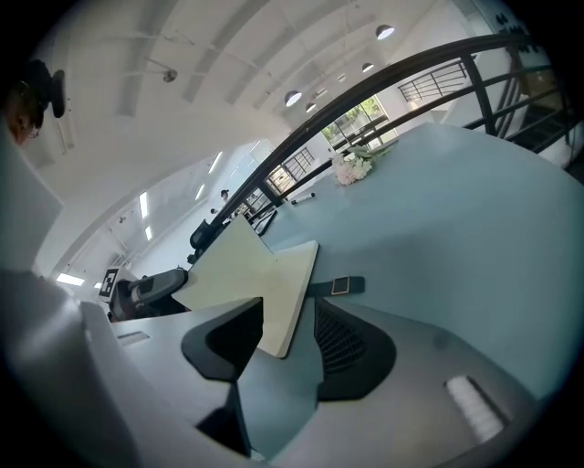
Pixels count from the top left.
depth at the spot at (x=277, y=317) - 7.4 inches
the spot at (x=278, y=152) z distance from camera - 26.6 inches
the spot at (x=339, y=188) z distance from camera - 15.9 inches
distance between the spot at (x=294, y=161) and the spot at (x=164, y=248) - 243.2 inches
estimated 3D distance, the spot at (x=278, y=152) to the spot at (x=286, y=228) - 18.5 inches
